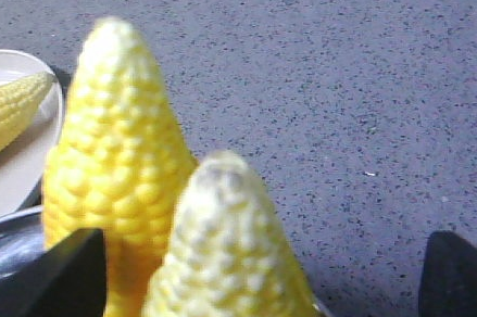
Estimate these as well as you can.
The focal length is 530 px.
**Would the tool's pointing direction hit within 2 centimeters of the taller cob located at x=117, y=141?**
No

